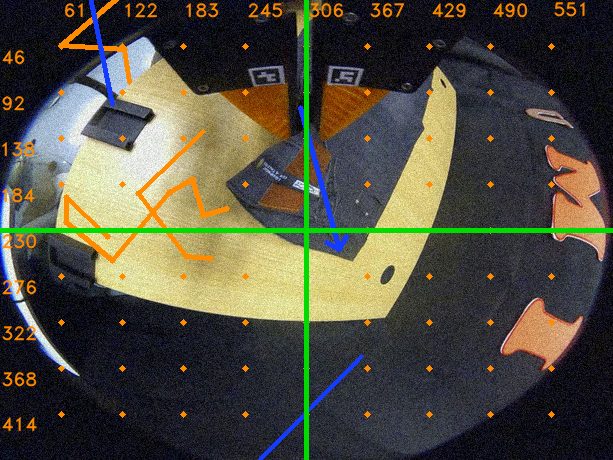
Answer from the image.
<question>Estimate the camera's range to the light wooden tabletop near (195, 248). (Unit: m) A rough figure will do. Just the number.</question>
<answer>0.21</answer>
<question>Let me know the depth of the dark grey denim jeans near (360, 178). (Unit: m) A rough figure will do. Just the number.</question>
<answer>0.29</answer>
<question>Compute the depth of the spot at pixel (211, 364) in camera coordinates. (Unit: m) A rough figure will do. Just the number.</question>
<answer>0.48</answer>
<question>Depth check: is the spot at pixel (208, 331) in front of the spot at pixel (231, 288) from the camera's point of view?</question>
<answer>no</answer>
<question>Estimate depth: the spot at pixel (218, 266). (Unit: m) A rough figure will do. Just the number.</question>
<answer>0.23</answer>
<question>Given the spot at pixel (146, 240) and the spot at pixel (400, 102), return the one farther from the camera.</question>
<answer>spot at pixel (400, 102)</answer>
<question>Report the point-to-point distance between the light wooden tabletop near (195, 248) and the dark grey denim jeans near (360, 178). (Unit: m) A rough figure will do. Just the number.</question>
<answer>0.25</answer>
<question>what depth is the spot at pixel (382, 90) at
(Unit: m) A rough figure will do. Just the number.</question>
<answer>0.07</answer>
